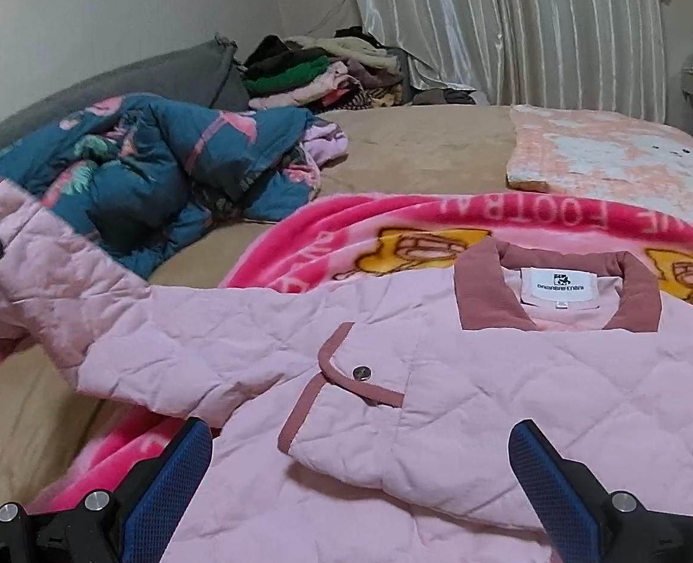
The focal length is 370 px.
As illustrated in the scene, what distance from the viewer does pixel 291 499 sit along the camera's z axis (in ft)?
0.753

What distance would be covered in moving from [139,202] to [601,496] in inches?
31.62

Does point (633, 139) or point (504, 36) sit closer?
point (633, 139)

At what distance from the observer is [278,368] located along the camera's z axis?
334mm

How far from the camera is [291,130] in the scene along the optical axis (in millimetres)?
843

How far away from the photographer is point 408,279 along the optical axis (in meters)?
0.408

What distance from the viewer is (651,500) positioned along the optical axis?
0.418 feet

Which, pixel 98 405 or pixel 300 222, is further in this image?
pixel 300 222

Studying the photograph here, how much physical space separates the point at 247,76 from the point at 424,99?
1.092m

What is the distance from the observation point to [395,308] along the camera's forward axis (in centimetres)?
37.5

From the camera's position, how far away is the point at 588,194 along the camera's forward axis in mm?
559

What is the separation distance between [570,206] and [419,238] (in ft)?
0.783

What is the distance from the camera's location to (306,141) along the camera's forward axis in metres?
0.903

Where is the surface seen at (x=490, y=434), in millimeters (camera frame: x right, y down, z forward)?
(93, 97, 209)

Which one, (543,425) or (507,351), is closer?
(543,425)

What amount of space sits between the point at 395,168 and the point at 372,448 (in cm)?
74.0

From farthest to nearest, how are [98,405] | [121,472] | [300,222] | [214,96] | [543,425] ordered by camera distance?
1. [214,96]
2. [300,222]
3. [98,405]
4. [121,472]
5. [543,425]

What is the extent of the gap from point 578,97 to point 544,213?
2220mm

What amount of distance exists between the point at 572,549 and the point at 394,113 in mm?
1555

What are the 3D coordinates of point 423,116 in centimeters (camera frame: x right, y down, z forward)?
(28.2, -62.8, 127.3)

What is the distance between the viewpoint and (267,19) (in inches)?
87.35

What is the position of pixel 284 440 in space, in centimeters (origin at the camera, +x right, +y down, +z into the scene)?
(-4.3, 10.7, 23.1)

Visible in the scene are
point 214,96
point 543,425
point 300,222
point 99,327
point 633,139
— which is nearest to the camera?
point 543,425
